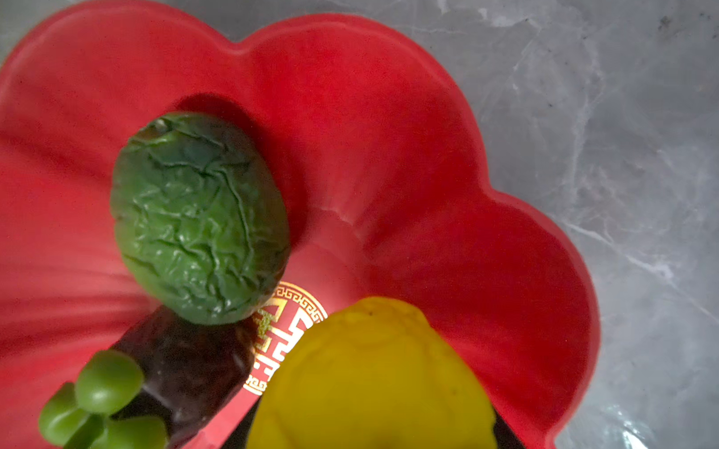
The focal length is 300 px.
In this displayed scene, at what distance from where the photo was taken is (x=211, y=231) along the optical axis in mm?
96

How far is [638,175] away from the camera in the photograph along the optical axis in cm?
13.7

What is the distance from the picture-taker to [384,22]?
0.134 metres

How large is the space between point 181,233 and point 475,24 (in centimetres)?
14.0

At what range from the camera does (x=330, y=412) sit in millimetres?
64

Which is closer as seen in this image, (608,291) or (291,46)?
(291,46)

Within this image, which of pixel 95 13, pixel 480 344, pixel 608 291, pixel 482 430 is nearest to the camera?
pixel 482 430

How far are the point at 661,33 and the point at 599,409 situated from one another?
6.75 inches

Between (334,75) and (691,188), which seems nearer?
(334,75)

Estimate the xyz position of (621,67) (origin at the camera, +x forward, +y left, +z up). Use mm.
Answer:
(131, -116, 66)

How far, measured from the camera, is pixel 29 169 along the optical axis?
0.106 meters

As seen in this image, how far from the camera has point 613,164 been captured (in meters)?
0.137

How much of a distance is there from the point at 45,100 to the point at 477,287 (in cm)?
16.2

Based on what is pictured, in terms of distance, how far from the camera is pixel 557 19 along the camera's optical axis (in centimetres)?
13.0

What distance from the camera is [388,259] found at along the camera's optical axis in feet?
0.461

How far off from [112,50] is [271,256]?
78mm

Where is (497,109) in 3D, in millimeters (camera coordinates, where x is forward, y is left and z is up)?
(136, -63, 49)

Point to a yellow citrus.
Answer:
[365, 350]
